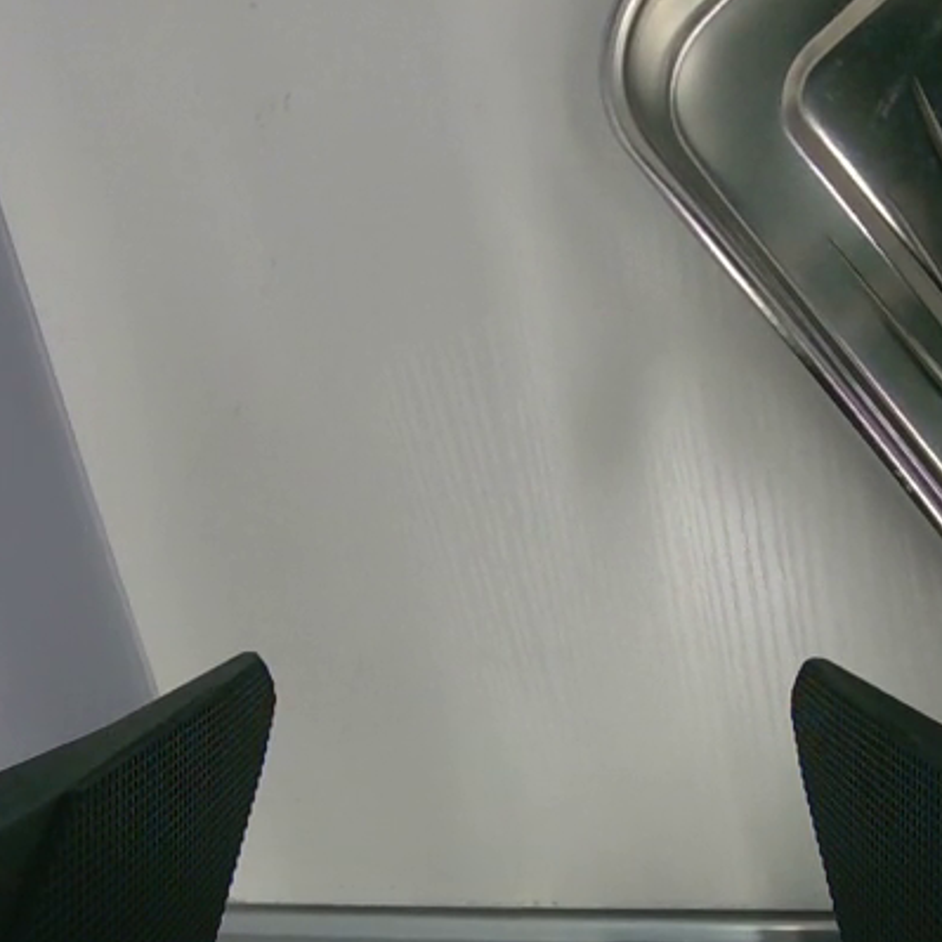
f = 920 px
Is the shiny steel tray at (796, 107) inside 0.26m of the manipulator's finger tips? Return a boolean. True
